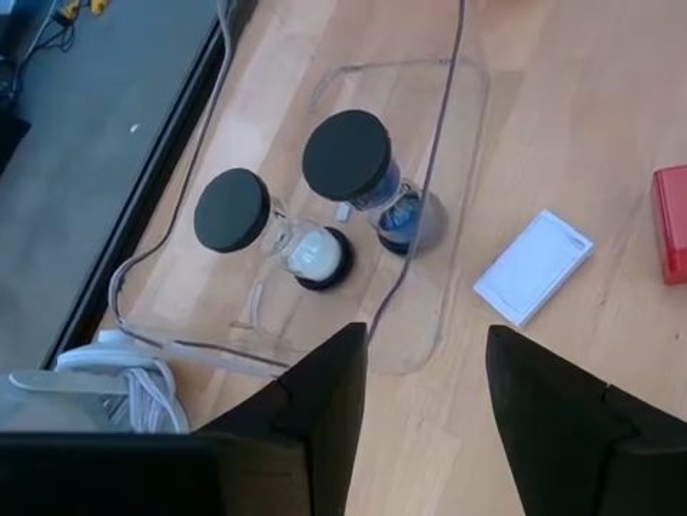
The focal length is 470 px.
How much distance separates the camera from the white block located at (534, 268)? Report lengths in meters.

Approximately 0.250 m.

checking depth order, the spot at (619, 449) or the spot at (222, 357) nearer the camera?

The spot at (619, 449).

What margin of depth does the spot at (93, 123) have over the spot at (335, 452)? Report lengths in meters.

Approximately 2.132 m.

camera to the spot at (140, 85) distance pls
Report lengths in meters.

Approximately 2.121 m.

